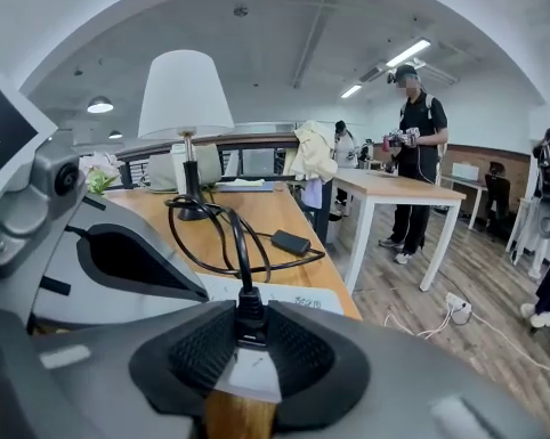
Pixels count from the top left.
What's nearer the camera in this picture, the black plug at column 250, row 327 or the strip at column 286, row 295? the black plug
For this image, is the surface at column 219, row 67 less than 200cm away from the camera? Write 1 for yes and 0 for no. 0
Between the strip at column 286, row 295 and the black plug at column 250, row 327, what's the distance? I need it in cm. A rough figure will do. 5cm
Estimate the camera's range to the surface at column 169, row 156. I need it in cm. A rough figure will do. 63cm
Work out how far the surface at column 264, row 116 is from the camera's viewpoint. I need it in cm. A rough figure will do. 485cm
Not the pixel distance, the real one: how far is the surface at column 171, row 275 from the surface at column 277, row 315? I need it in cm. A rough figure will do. 7cm
